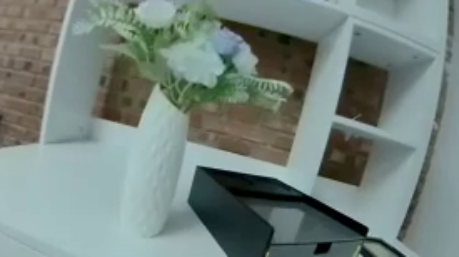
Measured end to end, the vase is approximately seven inches.
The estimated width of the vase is three inches.
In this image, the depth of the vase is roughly twelve inches.
